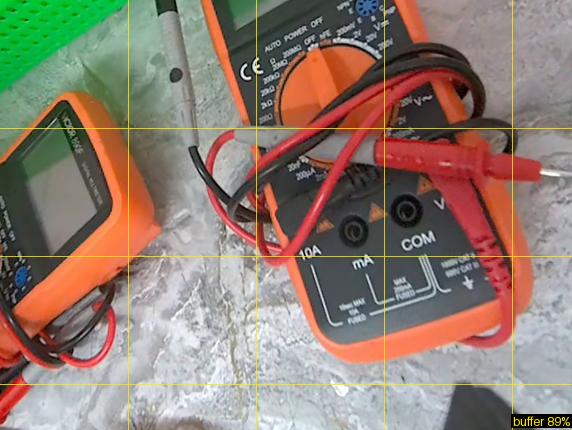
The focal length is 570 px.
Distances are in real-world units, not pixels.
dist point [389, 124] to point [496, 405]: 122 millimeters.
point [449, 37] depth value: 245 millimeters.
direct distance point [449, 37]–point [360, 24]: 50 millimeters.
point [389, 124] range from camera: 207 millimeters.
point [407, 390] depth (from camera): 242 millimeters.
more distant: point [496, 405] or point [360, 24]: Point [360, 24].
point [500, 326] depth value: 202 millimeters.
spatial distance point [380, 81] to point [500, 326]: 81 millimeters.
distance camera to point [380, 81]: 198 millimeters.
